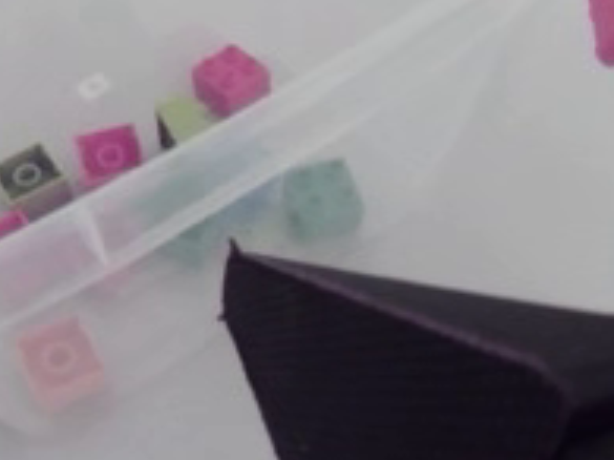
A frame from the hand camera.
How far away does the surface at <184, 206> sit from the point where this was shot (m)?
The surface at <184, 206> sits about 0.158 metres away.
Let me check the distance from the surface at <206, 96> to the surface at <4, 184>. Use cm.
I get 12.0 centimetres.
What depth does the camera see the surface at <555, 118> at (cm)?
41.7 centimetres, roughly.
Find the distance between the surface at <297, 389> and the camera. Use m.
0.097 metres, roughly.
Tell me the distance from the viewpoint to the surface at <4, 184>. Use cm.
32.9 centimetres from the camera.
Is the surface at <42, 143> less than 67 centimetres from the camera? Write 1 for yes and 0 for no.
1
